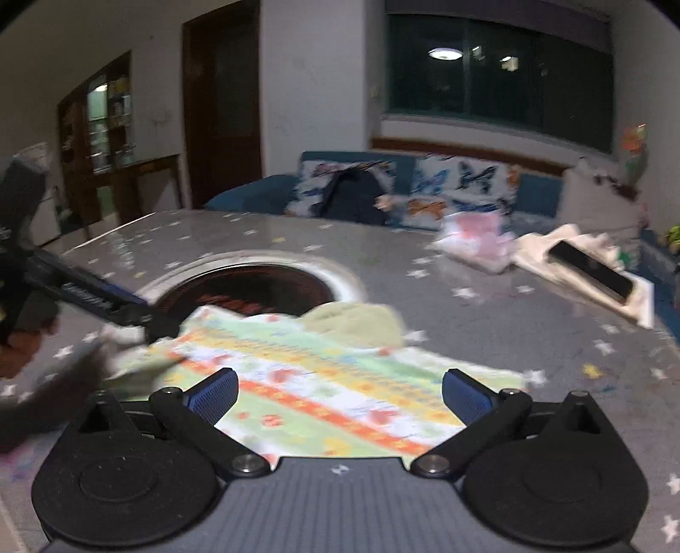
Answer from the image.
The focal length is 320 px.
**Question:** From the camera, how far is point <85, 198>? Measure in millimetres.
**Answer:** 2777mm

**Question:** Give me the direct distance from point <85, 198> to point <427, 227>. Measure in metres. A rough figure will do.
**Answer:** 3.83m

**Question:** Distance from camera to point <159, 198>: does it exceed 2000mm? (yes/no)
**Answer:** Yes

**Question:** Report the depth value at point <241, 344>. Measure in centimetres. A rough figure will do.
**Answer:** 26cm

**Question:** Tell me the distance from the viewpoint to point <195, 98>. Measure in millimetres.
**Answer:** 2135mm

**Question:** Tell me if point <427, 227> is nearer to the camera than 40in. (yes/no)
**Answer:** No

